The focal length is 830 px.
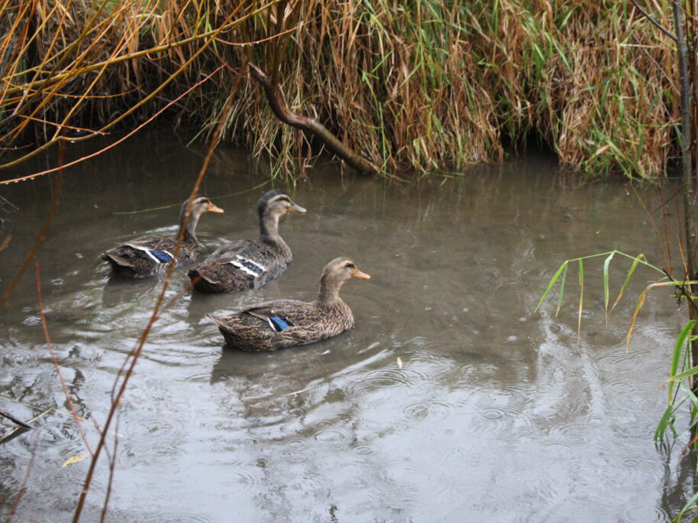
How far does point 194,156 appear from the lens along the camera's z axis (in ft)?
31.7

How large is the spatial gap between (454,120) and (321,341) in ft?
13.5

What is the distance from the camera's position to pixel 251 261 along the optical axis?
647 centimetres

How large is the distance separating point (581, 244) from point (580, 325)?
1.61 metres

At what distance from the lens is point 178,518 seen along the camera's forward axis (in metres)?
3.74

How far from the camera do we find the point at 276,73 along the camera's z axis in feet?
25.1

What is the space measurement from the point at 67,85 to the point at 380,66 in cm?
351

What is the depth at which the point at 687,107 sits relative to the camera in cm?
391

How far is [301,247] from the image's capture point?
730 cm

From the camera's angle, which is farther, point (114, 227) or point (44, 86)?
point (114, 227)

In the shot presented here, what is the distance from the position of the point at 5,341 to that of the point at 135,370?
3.38 feet

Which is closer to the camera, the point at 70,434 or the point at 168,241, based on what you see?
the point at 70,434

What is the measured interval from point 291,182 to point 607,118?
11.0ft

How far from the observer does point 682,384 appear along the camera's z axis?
433 cm

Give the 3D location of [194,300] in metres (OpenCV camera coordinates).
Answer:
(-1.16, 0.29, 6.22)

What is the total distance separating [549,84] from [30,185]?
555cm

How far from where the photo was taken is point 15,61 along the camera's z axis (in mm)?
3522

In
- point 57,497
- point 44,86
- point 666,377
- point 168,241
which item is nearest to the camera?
point 44,86

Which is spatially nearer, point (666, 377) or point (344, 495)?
point (344, 495)

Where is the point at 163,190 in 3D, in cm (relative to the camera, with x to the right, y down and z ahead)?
(-190, -72, 853)

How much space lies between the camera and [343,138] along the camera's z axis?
28.8ft

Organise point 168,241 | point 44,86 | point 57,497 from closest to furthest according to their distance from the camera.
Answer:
point 44,86
point 57,497
point 168,241

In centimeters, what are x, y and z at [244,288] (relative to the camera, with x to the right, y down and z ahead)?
(-82, 21, 653)
